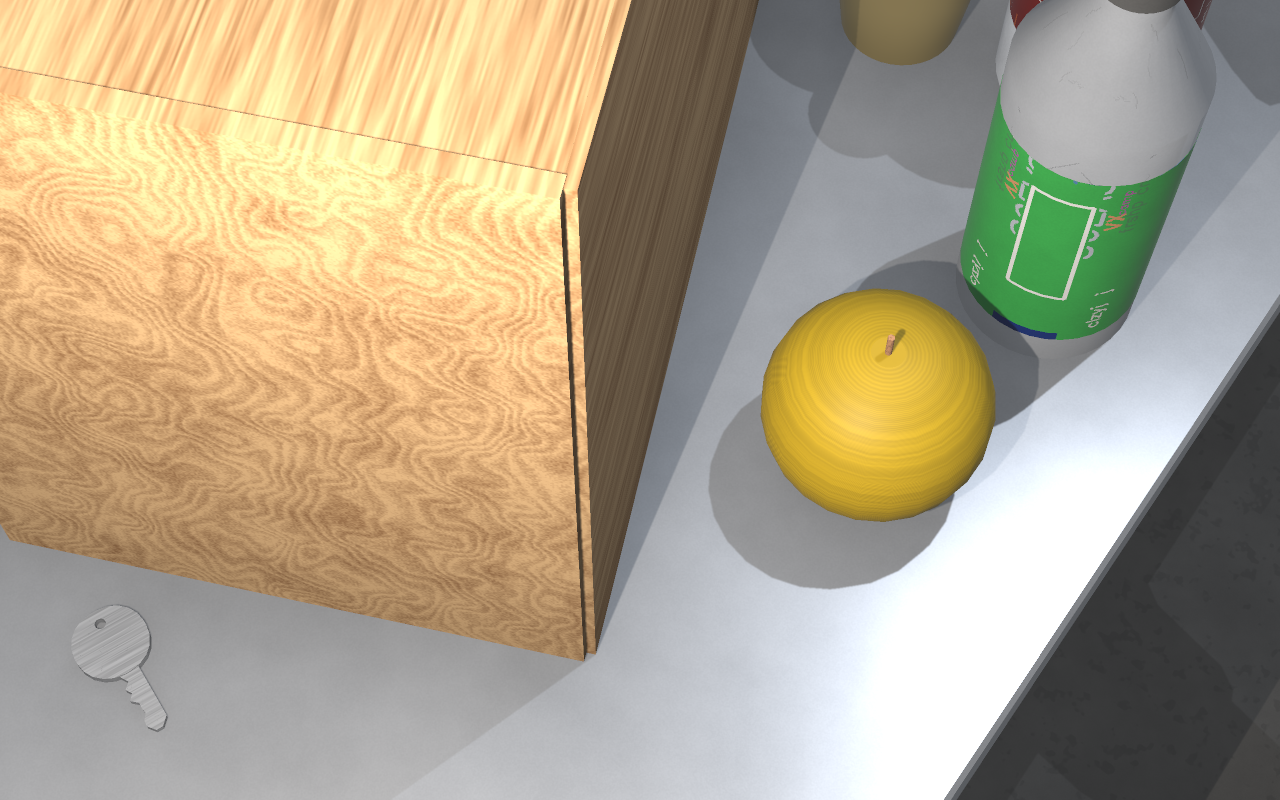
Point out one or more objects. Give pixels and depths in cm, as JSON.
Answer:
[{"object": "key", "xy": [118, 656], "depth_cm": 79.5}]

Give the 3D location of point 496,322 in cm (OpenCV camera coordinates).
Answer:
(-3.8, -2.1, 59.2)

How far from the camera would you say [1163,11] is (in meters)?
0.706

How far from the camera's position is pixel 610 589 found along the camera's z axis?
2.643ft

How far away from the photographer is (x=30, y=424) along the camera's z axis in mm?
722

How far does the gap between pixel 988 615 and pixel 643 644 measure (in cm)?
12.5

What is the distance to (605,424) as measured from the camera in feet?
2.256

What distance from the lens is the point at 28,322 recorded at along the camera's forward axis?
2.151 ft

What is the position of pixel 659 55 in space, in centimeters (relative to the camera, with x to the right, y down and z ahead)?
(0.6, -9.9, 63.9)

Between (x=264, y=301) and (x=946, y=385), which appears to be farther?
(x=946, y=385)

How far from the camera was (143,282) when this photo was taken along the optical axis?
24.30 inches

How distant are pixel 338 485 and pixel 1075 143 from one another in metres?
0.265

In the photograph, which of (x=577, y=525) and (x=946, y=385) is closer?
(x=577, y=525)

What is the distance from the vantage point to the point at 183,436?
2.307 ft

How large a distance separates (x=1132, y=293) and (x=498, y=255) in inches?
13.87

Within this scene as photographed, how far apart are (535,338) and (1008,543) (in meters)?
0.287

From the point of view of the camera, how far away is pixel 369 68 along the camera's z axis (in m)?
0.550

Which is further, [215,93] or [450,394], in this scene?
[450,394]
